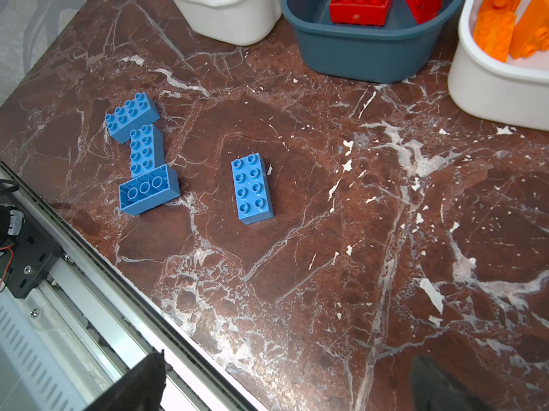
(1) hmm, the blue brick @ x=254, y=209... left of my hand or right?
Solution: Left
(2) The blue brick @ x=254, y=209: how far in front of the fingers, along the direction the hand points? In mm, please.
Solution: 164 mm
